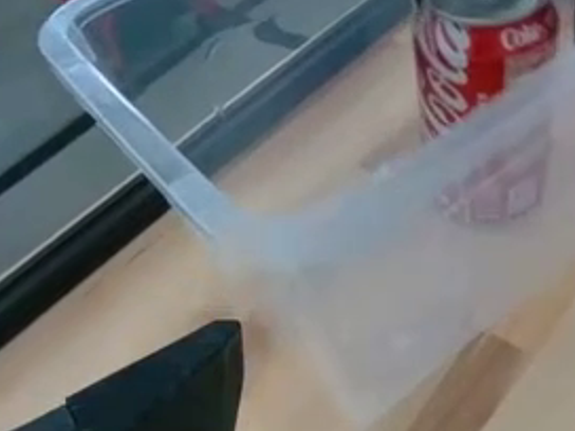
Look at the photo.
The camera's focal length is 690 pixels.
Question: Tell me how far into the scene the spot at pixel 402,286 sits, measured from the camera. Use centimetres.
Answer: I'd estimate 24.2 centimetres.

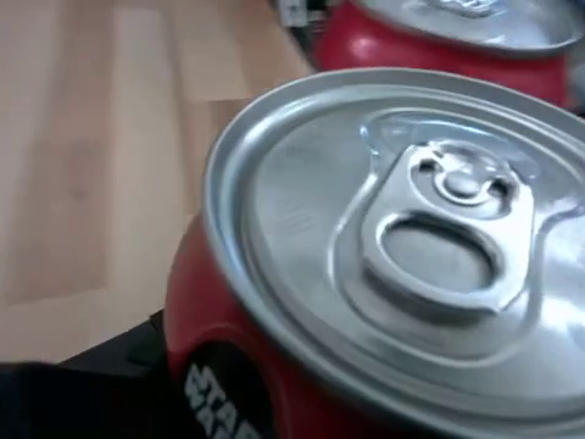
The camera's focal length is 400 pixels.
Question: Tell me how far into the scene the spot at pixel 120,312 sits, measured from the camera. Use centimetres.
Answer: I'd estimate 16.3 centimetres.

